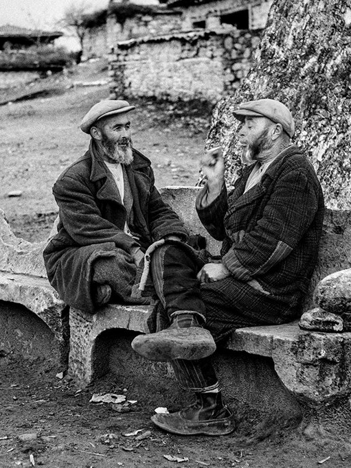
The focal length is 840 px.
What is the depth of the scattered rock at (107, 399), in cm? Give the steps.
Edge pixels: (90, 398), (126, 399)
Actual size ≈ 20.3 cm
Size in the image = √((126 − 90)² + (399 − 398)²) = 36 px
Depth = focal length × actual size / size in the image = 840 × 20.3 / 36 = 473.7 cm
